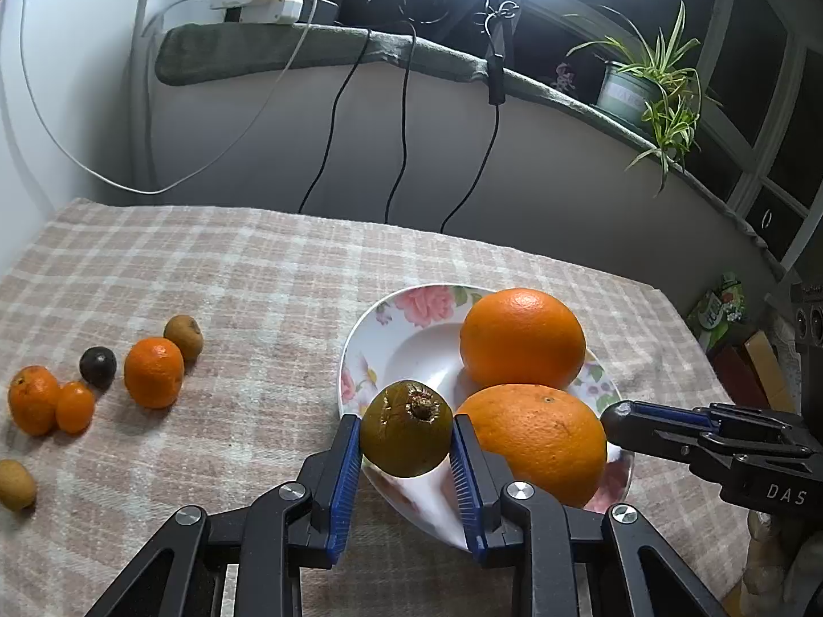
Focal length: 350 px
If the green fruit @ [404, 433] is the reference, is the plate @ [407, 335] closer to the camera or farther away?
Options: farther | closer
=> farther
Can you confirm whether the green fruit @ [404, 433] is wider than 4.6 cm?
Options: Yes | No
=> No
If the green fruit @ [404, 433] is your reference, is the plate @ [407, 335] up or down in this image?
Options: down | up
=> up
